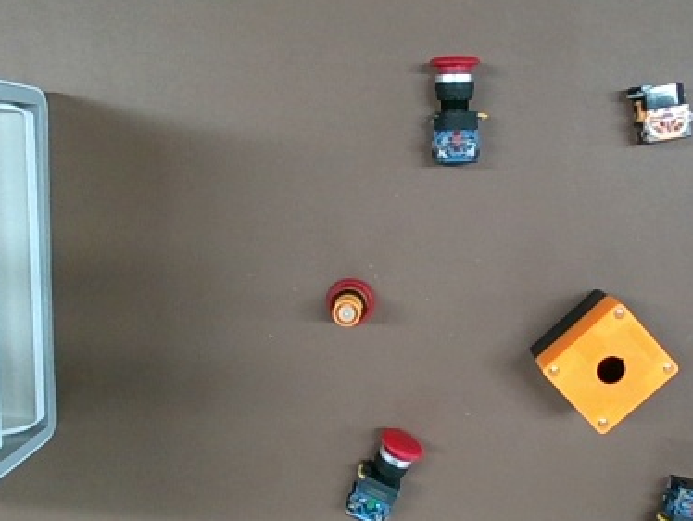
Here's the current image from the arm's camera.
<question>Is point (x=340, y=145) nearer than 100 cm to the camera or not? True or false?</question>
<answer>true</answer>
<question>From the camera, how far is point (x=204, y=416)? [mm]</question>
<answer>615 mm or so.</answer>
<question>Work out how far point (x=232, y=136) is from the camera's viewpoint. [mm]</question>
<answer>579 mm, roughly.</answer>
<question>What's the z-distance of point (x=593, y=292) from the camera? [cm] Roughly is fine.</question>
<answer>That's 57 cm.</answer>
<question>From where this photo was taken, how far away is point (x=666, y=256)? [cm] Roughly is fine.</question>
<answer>It's roughly 56 cm from the lens.</answer>
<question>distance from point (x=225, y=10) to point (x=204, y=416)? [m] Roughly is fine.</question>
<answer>About 0.33 m, straight-line.</answer>
